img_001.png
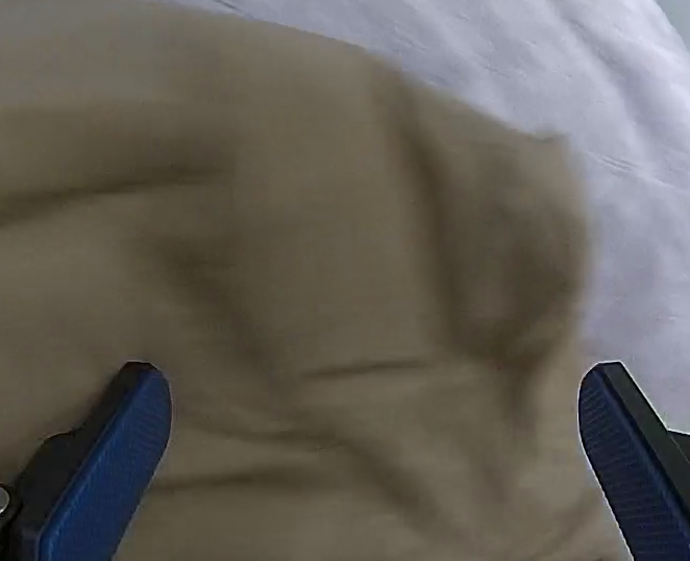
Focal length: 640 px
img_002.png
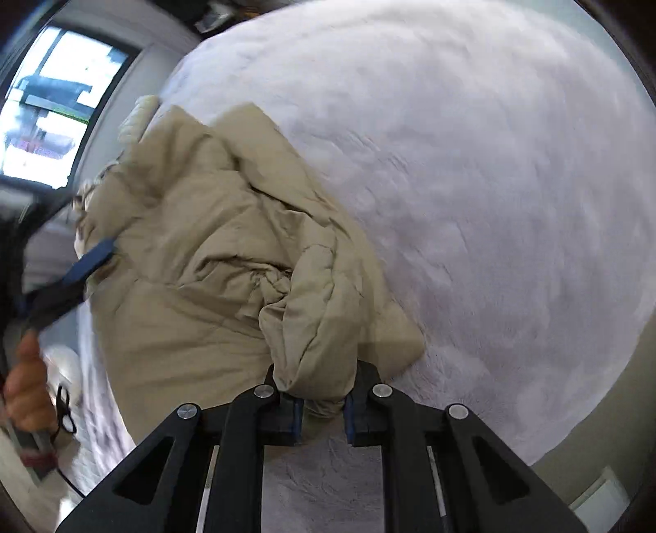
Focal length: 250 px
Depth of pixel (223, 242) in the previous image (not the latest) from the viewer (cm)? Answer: 14.2
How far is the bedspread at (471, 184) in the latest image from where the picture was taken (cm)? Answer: 11.0
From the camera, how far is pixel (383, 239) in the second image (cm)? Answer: 13.9
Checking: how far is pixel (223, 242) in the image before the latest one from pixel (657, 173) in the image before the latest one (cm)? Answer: 35.6
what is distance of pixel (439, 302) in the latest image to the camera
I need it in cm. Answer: 11.4
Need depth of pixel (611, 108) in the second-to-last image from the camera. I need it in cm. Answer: 40.0
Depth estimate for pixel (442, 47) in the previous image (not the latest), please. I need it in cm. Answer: 37.4
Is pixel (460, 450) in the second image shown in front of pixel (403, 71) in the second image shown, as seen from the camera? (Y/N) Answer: Y.
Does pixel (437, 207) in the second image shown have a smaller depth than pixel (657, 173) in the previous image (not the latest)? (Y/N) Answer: Y.
